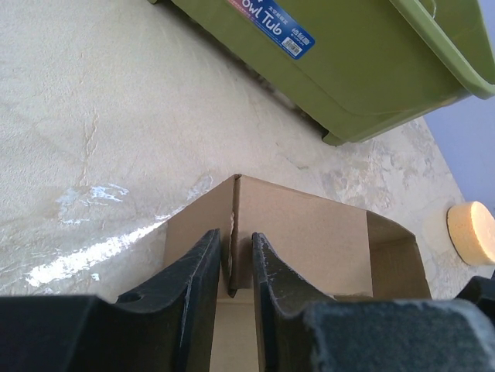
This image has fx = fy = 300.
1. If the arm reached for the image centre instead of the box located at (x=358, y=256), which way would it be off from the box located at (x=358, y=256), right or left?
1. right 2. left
2
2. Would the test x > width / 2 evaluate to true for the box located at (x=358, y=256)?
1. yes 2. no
1
